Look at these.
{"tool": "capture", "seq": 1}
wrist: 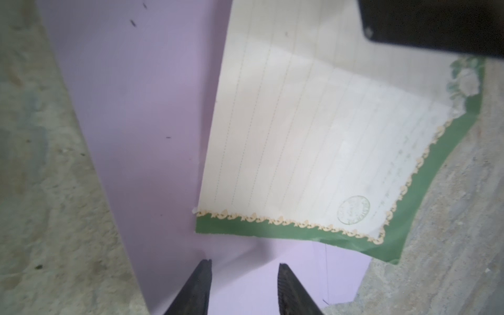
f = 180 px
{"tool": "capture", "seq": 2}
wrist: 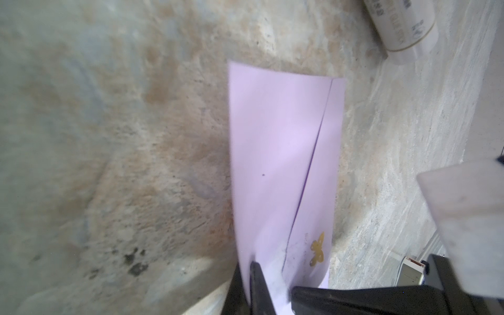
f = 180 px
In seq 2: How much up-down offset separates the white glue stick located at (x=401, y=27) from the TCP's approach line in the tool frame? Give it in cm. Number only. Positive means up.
+11.1

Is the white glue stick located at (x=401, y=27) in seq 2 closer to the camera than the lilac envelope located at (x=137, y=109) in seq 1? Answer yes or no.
No

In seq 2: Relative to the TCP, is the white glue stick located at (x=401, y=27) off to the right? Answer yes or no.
Yes

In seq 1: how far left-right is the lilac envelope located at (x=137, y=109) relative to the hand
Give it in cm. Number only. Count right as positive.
-4.4

